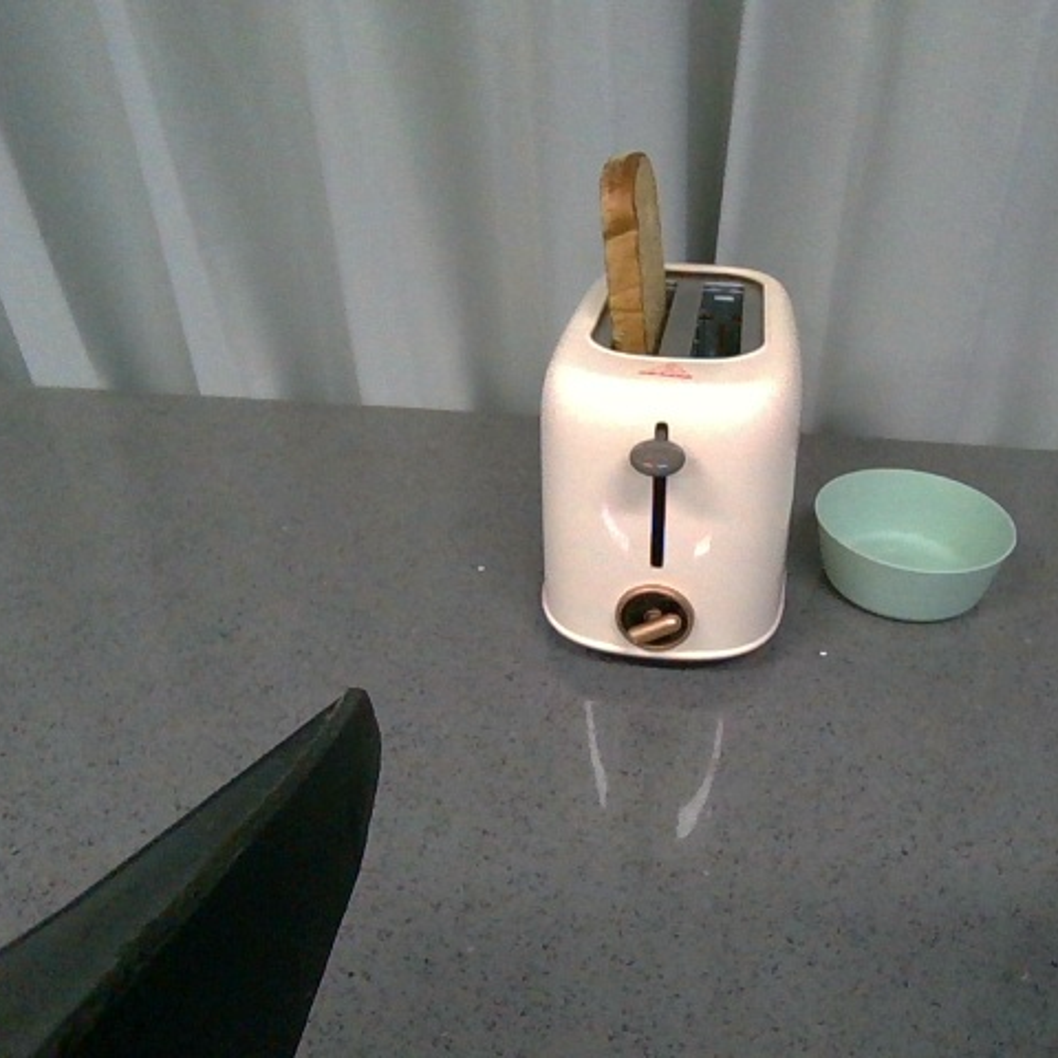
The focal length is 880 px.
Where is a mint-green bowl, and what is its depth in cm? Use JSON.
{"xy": [915, 545], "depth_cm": 58.4}
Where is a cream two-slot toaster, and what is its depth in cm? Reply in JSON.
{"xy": [671, 446], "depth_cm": 38.7}
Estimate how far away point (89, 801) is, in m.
0.40
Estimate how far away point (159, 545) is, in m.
0.58
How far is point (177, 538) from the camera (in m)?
0.59
